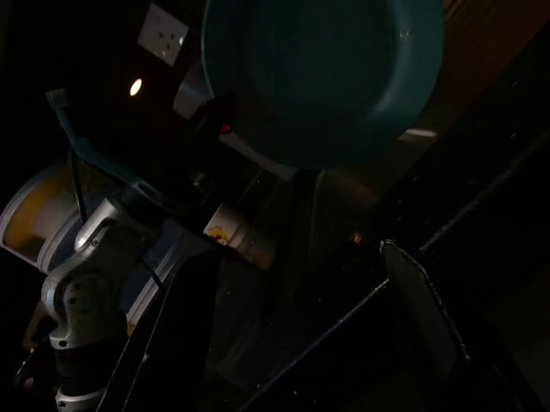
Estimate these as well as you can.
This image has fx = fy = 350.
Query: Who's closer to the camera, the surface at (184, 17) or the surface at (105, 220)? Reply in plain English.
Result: Of the surface at (105, 220) and the surface at (184, 17), the one nearer the lens is the surface at (105, 220).
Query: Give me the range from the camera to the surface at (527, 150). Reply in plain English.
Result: The surface at (527, 150) has a depth from the camera of 12.6 centimeters.
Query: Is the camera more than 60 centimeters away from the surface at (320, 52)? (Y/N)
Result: N
